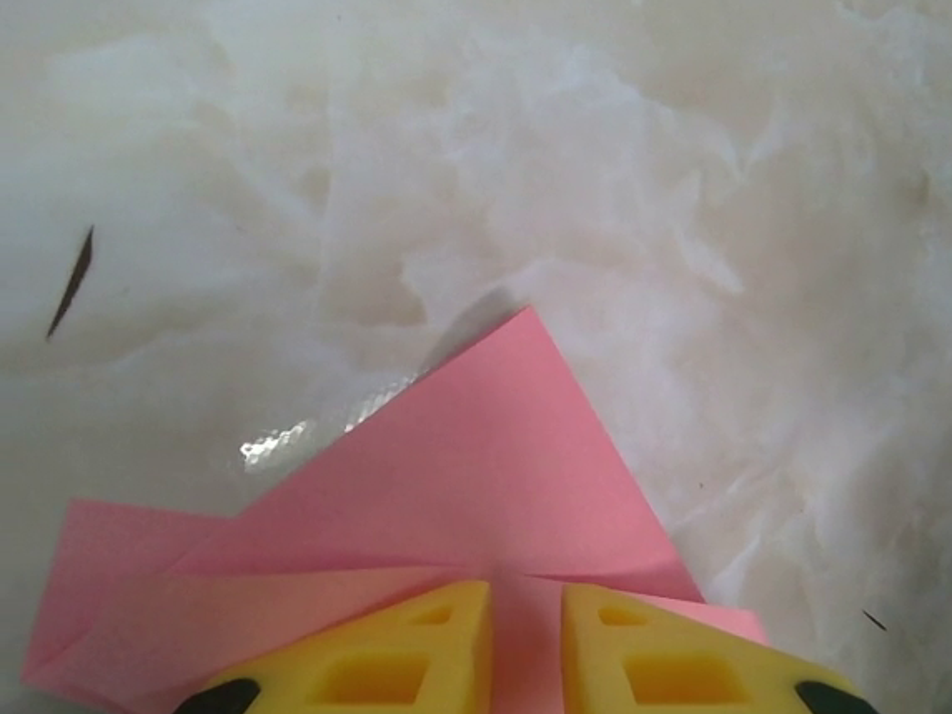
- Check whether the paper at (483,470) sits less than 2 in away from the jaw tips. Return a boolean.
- true
